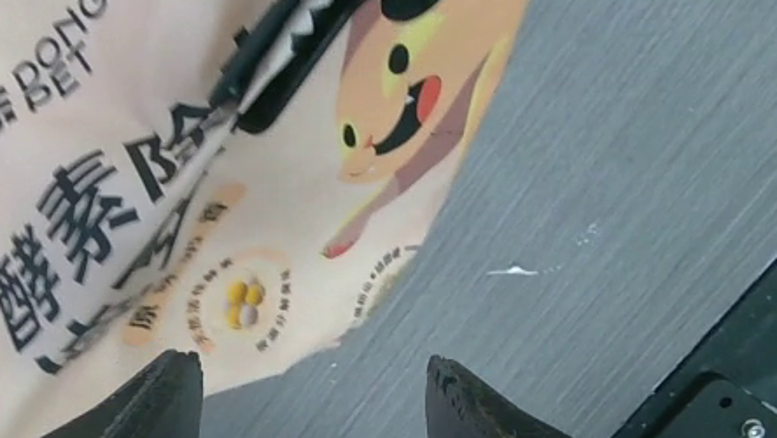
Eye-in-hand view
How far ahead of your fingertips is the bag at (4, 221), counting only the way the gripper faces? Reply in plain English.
The bag: 0.031 metres.
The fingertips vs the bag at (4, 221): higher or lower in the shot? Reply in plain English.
The fingertips are lower in the shot.
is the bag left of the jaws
yes
